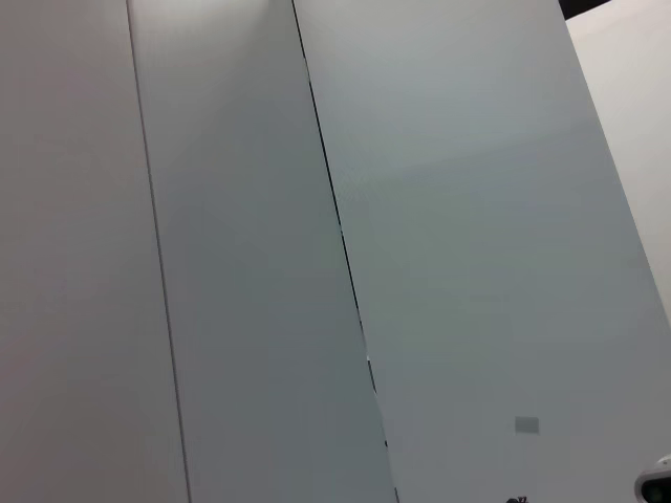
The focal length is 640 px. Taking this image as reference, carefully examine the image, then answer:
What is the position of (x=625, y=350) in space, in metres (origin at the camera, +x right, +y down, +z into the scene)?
(0.380, 0.123, 0.827)

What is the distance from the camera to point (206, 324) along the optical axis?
2.217 ft

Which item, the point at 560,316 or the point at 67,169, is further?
the point at 560,316

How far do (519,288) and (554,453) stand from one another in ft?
0.72

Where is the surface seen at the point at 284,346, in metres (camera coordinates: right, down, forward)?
(-0.055, 0.114, 0.789)

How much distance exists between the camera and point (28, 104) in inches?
22.30

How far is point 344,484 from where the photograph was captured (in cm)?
81.5

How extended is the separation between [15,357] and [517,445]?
2.106ft

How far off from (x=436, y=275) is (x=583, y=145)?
27.1 centimetres

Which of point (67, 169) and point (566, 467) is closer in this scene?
point (67, 169)

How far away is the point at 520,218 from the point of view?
35.75 inches

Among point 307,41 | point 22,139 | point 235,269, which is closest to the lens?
point 22,139

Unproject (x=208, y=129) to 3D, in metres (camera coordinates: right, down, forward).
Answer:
(-0.149, -0.155, 0.789)

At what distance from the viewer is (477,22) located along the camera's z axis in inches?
38.21

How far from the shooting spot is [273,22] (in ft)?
3.38

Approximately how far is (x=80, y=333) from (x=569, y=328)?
619 mm

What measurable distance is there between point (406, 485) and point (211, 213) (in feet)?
1.58

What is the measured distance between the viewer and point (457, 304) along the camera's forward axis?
0.93 meters

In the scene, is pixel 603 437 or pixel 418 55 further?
pixel 418 55

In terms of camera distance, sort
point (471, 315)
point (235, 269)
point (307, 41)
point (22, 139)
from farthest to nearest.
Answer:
point (307, 41) > point (471, 315) > point (235, 269) > point (22, 139)

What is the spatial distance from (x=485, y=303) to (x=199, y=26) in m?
0.54

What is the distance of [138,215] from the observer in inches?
25.14

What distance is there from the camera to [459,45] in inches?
38.53
